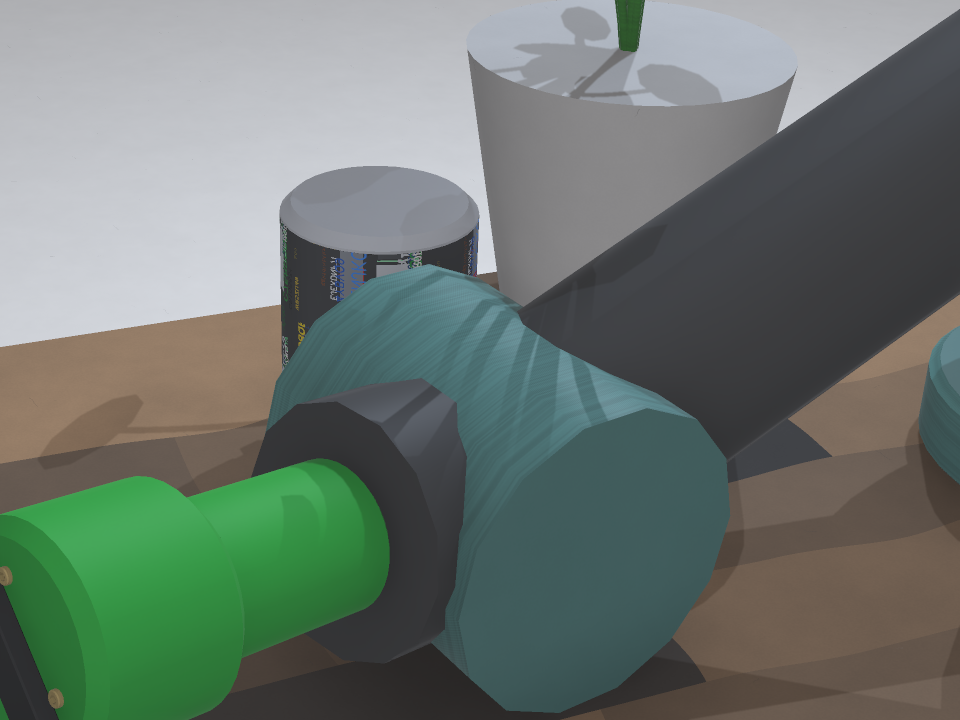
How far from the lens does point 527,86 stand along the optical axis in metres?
0.714

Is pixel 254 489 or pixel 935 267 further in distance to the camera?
pixel 935 267

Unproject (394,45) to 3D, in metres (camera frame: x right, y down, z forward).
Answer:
(-0.172, -0.633, 3.554)

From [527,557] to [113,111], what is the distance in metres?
2.772

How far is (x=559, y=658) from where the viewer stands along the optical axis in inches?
21.87

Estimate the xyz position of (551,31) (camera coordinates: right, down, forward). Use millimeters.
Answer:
(32, -145, 778)

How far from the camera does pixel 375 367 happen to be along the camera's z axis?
0.566 m

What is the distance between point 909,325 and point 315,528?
0.225 m

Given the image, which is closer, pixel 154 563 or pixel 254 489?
pixel 154 563

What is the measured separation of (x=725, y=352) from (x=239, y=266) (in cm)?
211.2

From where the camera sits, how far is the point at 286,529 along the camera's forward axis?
49.6cm

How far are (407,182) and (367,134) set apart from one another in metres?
2.478

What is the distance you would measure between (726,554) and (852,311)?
11.9 centimetres

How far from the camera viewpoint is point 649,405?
1.757 ft

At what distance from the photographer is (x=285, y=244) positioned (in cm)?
64.5

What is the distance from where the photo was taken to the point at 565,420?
0.522 metres

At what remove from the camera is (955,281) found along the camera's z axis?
600mm

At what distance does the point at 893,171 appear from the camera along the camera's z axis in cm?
58.1

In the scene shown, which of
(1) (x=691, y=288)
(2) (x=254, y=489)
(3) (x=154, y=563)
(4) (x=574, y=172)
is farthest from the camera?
(4) (x=574, y=172)

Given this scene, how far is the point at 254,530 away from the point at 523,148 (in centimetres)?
29.0

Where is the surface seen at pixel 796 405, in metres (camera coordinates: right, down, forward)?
(0.106, 0.015, 0.590)

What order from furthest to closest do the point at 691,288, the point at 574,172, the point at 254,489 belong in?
1. the point at 574,172
2. the point at 691,288
3. the point at 254,489
